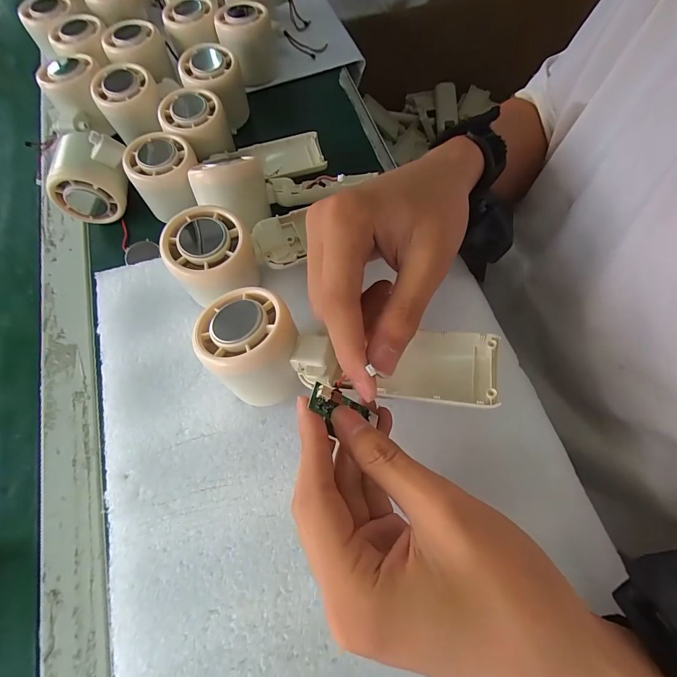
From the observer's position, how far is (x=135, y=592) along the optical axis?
7.60 inches

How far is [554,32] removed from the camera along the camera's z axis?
0.699 meters

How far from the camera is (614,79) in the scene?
200 mm

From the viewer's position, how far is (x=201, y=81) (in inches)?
12.80

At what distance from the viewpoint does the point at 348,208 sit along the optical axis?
0.160 m

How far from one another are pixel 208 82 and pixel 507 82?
0.720m

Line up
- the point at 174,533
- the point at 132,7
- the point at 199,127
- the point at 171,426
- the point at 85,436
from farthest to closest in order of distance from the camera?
the point at 132,7 > the point at 199,127 > the point at 85,436 > the point at 171,426 > the point at 174,533

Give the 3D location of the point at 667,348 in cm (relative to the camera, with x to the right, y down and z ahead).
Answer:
(17.5, 0.5, 18.8)

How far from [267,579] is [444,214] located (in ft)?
0.705

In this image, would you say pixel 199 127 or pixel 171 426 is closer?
pixel 171 426

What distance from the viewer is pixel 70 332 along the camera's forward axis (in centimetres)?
28.9

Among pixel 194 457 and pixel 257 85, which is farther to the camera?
pixel 257 85

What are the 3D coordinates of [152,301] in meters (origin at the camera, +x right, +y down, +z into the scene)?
(-0.141, -0.028, 0.269)

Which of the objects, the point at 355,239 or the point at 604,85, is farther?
the point at 604,85

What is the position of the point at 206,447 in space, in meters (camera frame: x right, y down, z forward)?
(-0.083, 0.069, 0.223)

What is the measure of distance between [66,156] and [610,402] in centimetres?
44.9

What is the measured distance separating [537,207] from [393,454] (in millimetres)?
245

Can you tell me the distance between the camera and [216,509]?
20.8 cm

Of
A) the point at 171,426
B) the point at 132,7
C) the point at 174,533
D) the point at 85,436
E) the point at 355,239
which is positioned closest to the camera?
the point at 355,239

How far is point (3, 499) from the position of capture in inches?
9.82

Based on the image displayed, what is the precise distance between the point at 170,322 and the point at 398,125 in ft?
2.191

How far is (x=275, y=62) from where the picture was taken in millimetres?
398
